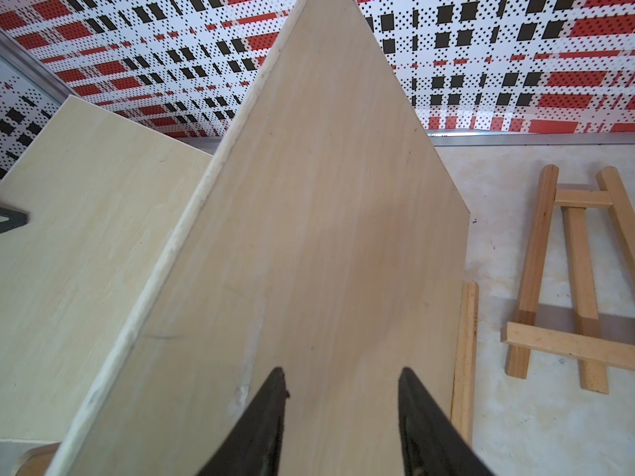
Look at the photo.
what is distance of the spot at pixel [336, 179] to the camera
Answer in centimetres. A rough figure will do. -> 16 cm.
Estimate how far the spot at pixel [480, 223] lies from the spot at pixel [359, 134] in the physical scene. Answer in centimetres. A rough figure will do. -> About 31 cm apart.
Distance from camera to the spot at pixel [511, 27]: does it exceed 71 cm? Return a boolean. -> False
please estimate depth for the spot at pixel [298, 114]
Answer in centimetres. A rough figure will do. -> Roughly 14 cm.
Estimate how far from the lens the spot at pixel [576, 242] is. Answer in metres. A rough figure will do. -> Somewhere near 0.32 m.
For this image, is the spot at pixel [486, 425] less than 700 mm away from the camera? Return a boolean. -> True
